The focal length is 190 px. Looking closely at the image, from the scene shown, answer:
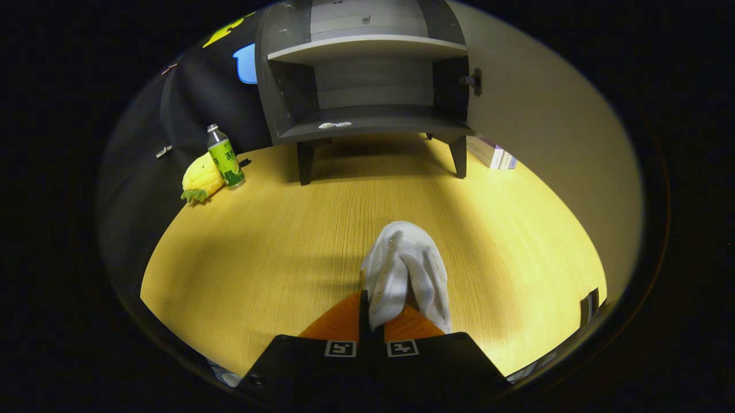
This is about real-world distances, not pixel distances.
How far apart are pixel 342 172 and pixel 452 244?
271mm

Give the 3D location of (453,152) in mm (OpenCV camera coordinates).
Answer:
(169, -148, 348)

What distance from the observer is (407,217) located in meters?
0.293

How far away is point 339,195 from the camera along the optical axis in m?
0.336

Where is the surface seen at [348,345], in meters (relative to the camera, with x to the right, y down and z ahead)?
(-0.011, 0.071, 0.067)

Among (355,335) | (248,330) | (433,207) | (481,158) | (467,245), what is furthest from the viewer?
(481,158)

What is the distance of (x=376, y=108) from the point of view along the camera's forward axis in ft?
1.341

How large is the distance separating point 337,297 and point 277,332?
98 mm

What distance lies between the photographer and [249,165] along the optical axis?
49.5 centimetres

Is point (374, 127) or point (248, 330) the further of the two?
point (374, 127)

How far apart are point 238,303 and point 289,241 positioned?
13.8 cm

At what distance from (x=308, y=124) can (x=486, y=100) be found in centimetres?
32.5

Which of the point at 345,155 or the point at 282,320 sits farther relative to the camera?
the point at 345,155

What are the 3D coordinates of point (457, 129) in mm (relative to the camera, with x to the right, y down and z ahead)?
(148, -168, 273)

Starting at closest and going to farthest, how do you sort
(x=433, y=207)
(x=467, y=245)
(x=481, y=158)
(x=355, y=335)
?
(x=355, y=335) → (x=467, y=245) → (x=433, y=207) → (x=481, y=158)

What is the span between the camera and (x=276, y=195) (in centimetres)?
35.0

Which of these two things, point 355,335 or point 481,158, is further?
point 481,158

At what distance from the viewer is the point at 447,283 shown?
203 millimetres

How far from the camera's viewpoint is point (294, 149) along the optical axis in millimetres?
519

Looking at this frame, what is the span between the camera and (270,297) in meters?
0.198

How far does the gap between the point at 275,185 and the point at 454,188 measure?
0.381 m

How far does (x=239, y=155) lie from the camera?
0.573 metres

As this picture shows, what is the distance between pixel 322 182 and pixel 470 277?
325 millimetres
